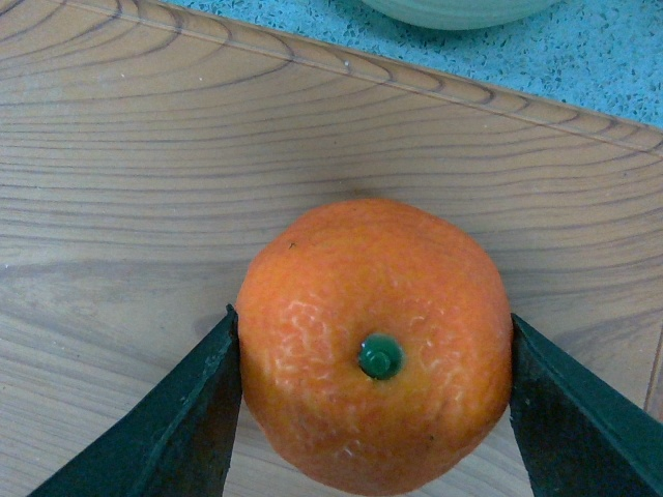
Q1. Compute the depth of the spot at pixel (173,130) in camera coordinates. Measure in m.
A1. 0.153 m

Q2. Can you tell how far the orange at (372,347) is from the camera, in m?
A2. 0.077 m

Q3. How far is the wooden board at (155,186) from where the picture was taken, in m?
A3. 0.152 m

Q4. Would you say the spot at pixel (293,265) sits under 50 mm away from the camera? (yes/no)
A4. no

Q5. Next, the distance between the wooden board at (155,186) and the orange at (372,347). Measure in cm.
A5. 11.3 cm

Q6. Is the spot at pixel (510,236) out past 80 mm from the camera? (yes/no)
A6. yes

